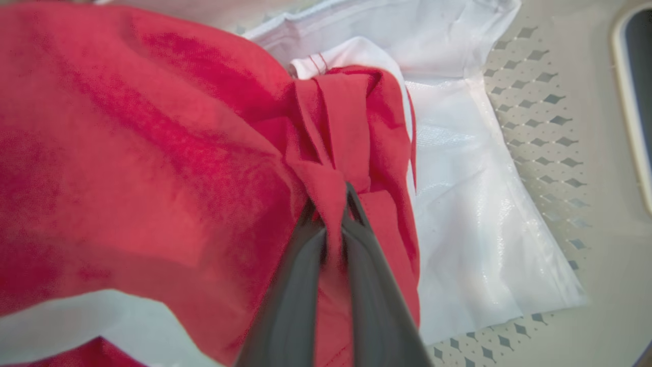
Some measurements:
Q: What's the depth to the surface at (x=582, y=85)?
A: 11.7cm.
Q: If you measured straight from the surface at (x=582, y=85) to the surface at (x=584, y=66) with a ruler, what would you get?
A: 1.0cm.
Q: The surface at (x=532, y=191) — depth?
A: 16.5cm.
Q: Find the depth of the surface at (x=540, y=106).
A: 14.1cm.
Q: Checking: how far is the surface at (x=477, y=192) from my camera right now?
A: 16.9cm.
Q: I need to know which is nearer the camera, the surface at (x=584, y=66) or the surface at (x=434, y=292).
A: The surface at (x=584, y=66).
